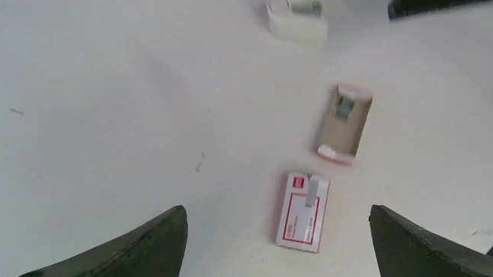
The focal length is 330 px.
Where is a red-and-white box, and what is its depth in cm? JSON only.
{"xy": [308, 188], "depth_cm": 29.3}
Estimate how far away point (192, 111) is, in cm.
32.6
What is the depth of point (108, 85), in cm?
33.0
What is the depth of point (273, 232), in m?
0.298
